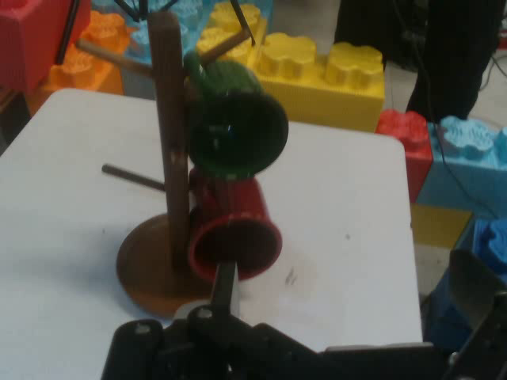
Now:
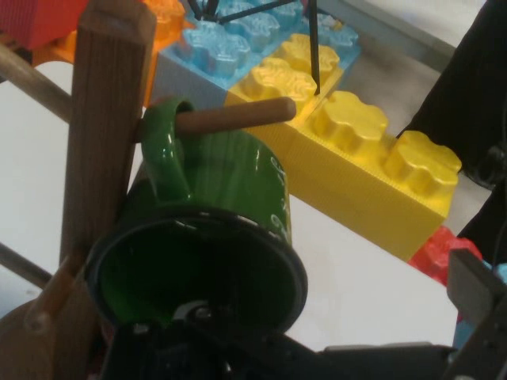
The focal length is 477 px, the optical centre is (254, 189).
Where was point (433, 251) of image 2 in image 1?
[387, 130]
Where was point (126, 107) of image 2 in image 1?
[178, 61]
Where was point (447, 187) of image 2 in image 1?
[377, 74]
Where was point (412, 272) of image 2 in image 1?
[365, 135]
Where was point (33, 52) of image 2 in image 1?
[26, 99]
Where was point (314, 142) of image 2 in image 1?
[266, 81]
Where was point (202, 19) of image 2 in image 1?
[140, 20]
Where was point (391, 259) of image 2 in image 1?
[348, 132]
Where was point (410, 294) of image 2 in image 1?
[368, 148]
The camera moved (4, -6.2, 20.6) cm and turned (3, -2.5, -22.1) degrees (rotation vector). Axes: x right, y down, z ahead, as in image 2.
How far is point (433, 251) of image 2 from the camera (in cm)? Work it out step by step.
Match in image 1: (387, 130)
Lens distortion: small
Corrected for the turn = (387, 130) rotated by (-3, 2.5, 22.1) degrees = (417, 213)
Shift in y = 213 − 251 = -38 px
Pixels from centre = 213 − 189 = 24 px
Depth = (focal length × move down − pixels from centre × move ahead) ÷ shift = (477 × (-6.2) − 24 × 20.6) ÷ (-38) = (-2957.4 − 494.4) ÷ (-38) = -3451.8 ÷ (-38) = 90.8 cm
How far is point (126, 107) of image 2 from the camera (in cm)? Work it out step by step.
Match in image 1: (178, 61)
Lens distortion: small
Corrected for the turn = (178, 61) rotated by (-3, 2.5, 22.1) degrees = (248, 72)
Shift in x = 248 − 126 = 122 px
Pixels from centre = 248 − 254 = -6 px
Depth = (focal length × move right − pixels from centre × move ahead) ÷ shift = (477 × 4 − (-6) × 20.6) ÷ 122 = (1908 − (-123.6)) ÷ 122 = 2031.6 ÷ 122 = 16.7 cm
